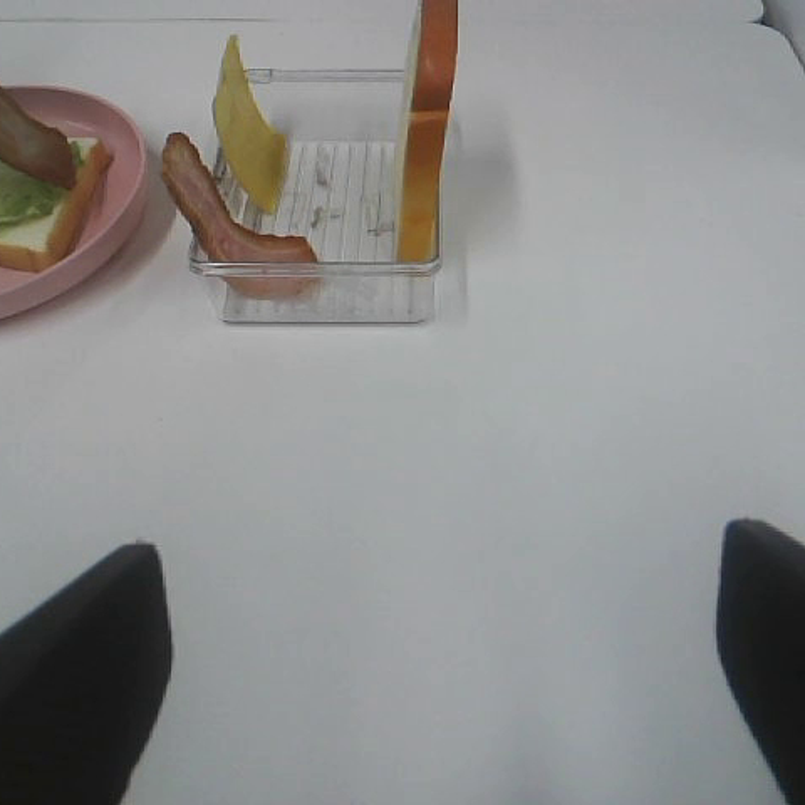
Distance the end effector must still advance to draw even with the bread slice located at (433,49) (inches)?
13
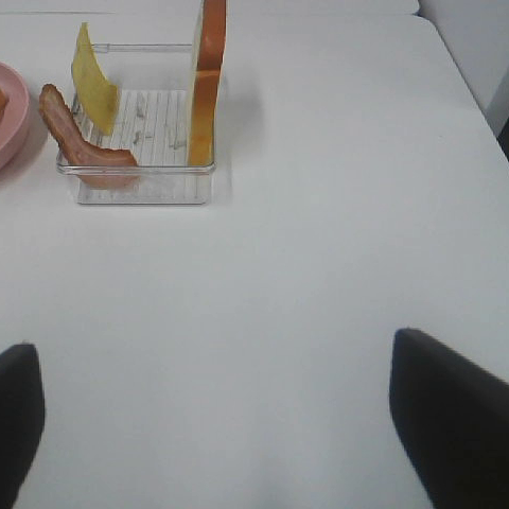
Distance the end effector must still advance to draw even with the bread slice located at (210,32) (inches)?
13
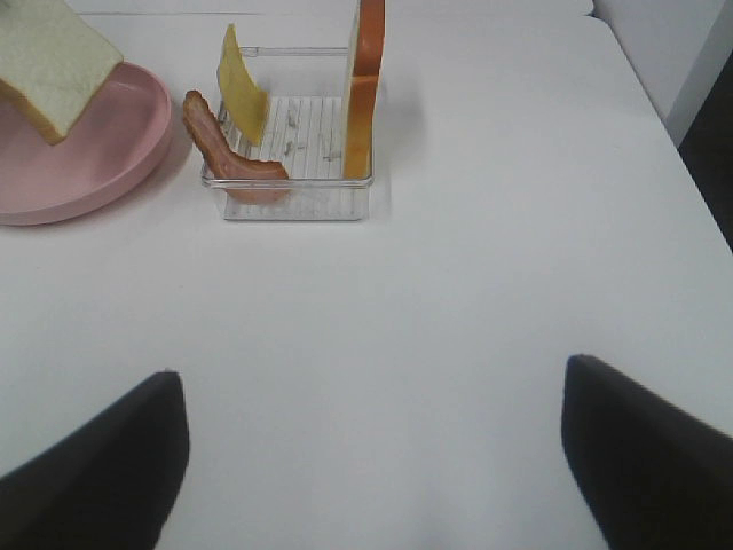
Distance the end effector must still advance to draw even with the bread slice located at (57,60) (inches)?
15
